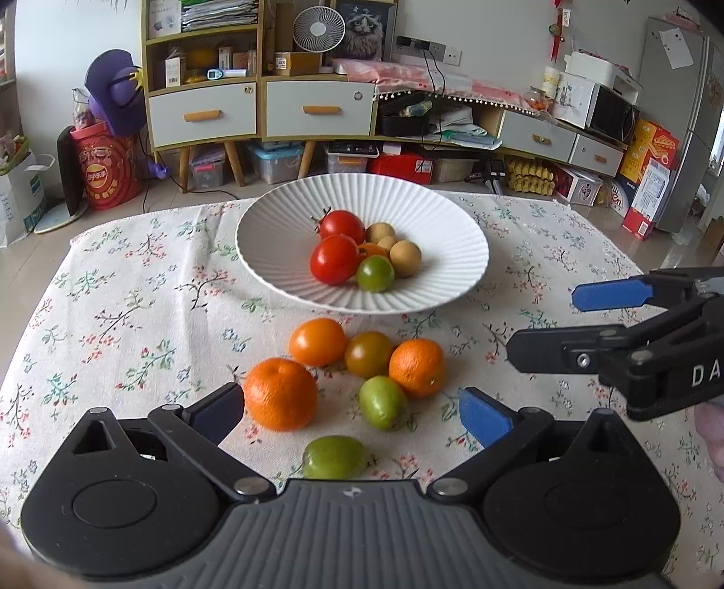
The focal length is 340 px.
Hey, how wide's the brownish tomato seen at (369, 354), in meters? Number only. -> 0.028
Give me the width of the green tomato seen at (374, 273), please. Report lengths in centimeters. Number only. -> 2.8
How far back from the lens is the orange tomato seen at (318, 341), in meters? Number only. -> 0.211
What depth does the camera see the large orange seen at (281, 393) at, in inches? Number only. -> 6.7
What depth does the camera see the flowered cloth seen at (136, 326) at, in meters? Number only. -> 0.231
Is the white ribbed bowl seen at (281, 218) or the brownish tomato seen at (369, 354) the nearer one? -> brownish tomato
